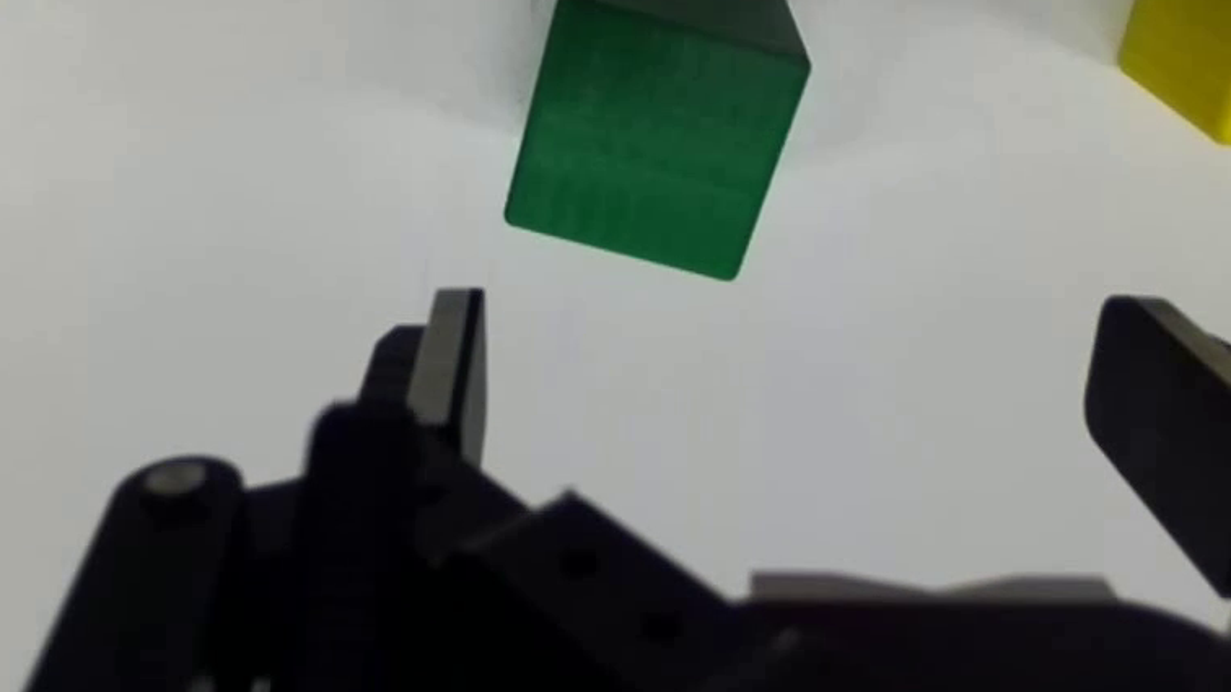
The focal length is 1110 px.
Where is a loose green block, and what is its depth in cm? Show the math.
Pixel: (655, 127)
Endpoints: (535, 78), (786, 143)
Size in pixels = sqrt((786 - 535)**2 + (143 - 78)**2) = 259 px
True size ~ 5.0 cm
Distance = focal length * true size / size in pixels = 1110 * 5.0 / 259 = 21.4 cm
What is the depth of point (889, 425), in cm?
29.7
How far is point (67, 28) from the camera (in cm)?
27.0
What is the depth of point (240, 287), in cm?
29.6
